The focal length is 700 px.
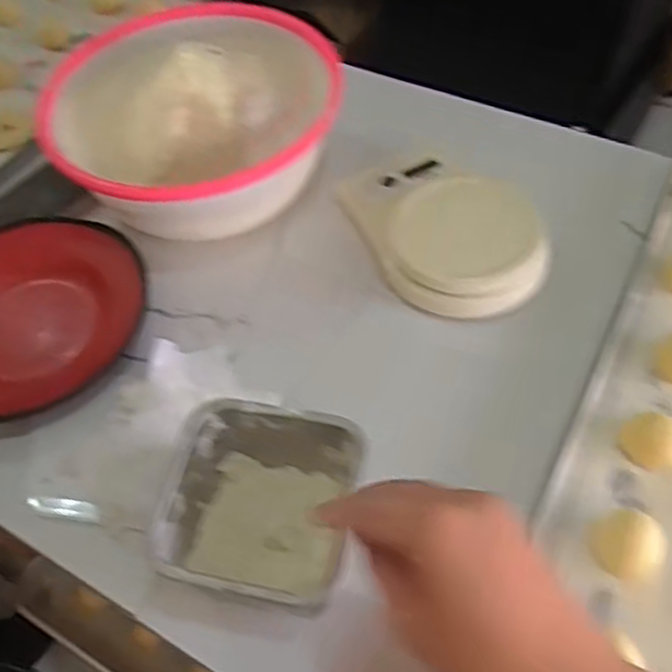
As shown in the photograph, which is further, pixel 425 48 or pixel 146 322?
pixel 425 48

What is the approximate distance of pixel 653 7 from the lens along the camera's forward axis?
140.4 centimetres

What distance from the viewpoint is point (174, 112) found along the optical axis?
1.983 feet

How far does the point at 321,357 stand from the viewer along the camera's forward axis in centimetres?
57.9

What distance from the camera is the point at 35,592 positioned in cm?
82.6

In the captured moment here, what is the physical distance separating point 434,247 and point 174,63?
27.6 cm

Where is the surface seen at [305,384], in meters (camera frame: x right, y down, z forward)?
(-0.025, 0.039, 0.564)

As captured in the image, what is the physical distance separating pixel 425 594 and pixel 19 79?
0.817 m

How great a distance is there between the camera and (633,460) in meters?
0.502

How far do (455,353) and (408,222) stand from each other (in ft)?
0.394

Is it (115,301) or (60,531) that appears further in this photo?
(115,301)

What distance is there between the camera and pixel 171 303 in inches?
23.60

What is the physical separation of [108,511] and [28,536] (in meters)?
0.064

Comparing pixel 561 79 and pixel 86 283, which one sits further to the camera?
pixel 561 79

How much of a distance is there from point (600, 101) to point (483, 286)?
1.046 m

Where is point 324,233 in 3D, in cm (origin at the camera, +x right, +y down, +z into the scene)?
(-1.1, -9.4, 64.8)

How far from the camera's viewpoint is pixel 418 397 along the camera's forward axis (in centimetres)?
55.0

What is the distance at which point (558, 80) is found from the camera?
1.447 m

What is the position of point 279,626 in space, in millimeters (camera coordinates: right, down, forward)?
(-37, 192, 453)

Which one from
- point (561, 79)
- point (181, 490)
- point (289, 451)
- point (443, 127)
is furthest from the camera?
point (561, 79)

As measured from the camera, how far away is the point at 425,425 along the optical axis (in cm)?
53.3

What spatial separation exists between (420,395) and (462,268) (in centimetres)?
11.0

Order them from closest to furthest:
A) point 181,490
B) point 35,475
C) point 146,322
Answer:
point 181,490 → point 35,475 → point 146,322
